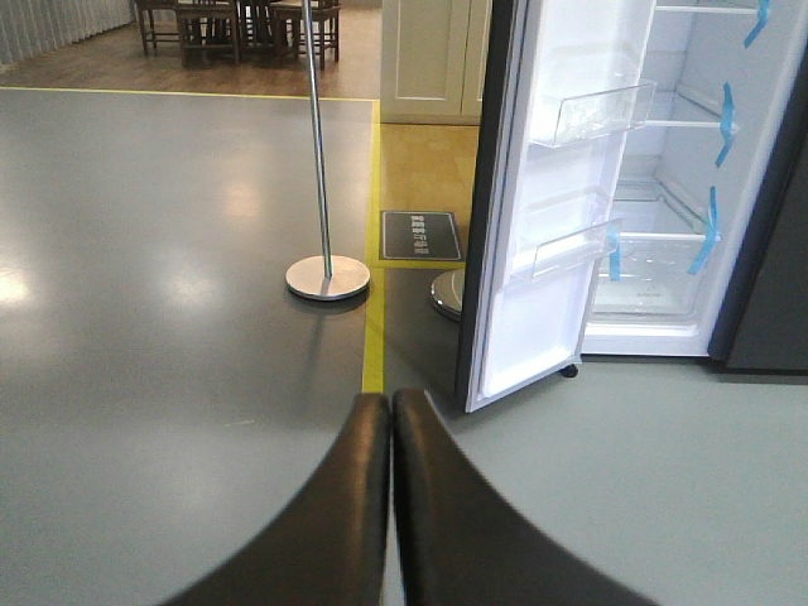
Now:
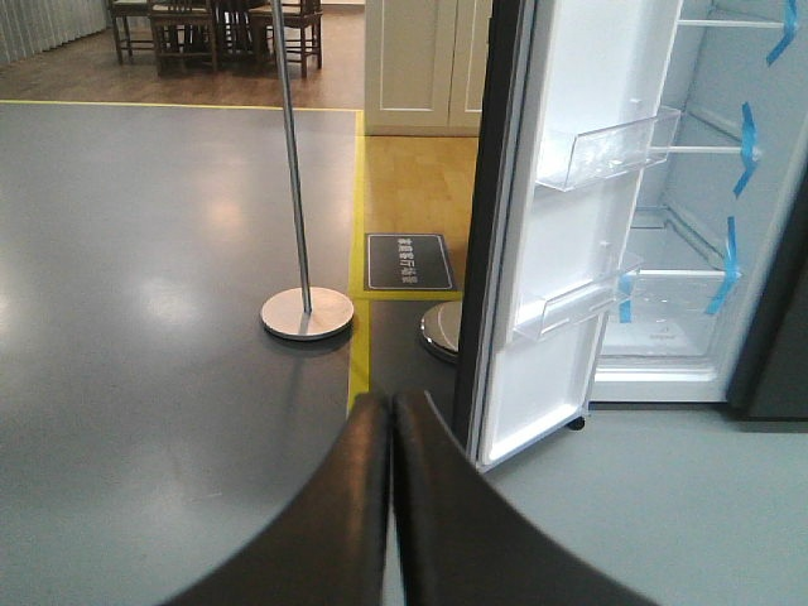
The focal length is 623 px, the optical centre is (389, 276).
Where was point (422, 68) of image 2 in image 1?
[436, 59]
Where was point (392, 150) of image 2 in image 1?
[406, 137]
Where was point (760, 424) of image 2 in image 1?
[737, 376]
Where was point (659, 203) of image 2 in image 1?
[652, 178]
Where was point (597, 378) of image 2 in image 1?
[588, 331]
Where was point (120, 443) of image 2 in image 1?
[163, 380]
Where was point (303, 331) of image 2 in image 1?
[324, 292]
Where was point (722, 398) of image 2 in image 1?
[704, 352]
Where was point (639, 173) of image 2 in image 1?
[623, 137]
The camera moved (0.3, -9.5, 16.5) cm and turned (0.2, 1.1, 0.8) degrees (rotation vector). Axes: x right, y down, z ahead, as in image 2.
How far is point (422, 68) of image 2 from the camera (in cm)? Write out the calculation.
In image 1: (436, 59)
Lens distortion: small
Corrected for the turn = (436, 59) rotated by (-0.2, -1.1, -0.8) degrees = (421, 61)
Parallax in y = 61 − 68 = -7 px, too small to triangulate
Estimated depth ≈ 351.6 cm
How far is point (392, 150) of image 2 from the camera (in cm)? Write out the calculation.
In image 1: (406, 137)
Lens distortion: small
Corrected for the turn = (406, 137) rotated by (-0.2, -1.1, -0.8) degrees = (392, 139)
Parallax in y = 139 − 150 = -11 px
Pixels from centre = 139 − 276 = -137 px
Depth = (focal length × move down − pixels from centre × move ahead) ÷ parallax = (623 × (-9.5) − (-137) × 16.5) ÷ (-11) = (-5918.5 − (-2260.5)) ÷ (-11) = -3658 ÷ (-11) = 332.5 cm
